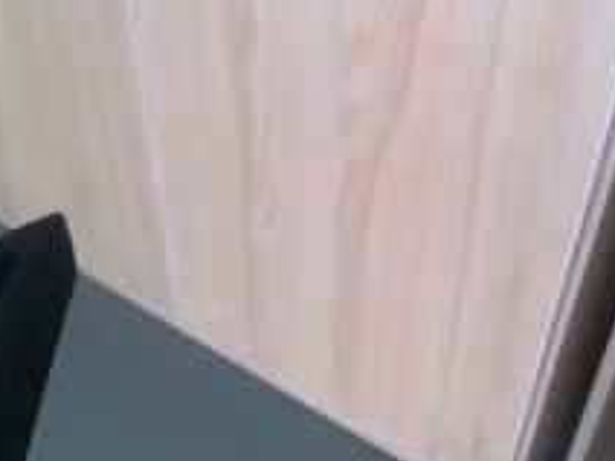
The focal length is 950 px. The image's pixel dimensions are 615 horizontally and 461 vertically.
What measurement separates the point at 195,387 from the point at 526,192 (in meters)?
0.548

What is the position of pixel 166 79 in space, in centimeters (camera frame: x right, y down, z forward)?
(-12.0, -12.5, 82.1)

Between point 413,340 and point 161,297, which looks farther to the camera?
point 161,297

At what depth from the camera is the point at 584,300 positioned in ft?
2.400

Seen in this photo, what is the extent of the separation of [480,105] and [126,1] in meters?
0.315

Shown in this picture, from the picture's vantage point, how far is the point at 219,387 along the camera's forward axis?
1090 millimetres

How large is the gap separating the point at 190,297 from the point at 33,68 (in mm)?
278

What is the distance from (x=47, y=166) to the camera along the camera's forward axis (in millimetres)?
1024

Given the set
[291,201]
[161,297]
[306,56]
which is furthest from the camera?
[161,297]

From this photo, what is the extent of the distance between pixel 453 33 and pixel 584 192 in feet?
0.452

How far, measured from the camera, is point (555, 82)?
0.601 metres

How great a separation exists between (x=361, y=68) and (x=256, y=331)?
1.255ft

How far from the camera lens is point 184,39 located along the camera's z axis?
77.7cm

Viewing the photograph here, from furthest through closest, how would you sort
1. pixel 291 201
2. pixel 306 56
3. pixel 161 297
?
pixel 161 297, pixel 291 201, pixel 306 56

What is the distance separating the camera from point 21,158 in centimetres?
104.9

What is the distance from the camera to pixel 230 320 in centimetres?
100.1

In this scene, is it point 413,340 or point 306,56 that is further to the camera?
point 413,340

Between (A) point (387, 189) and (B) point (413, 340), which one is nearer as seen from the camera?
(A) point (387, 189)

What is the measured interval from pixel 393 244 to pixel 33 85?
40.3 centimetres

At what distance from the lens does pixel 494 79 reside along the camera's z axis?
628mm

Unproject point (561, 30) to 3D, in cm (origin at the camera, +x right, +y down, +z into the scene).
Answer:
(15.2, -11.9, 57.8)

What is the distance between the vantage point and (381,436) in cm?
97.1

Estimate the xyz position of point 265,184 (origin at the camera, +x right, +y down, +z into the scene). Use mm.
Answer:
(-37, -38, 830)
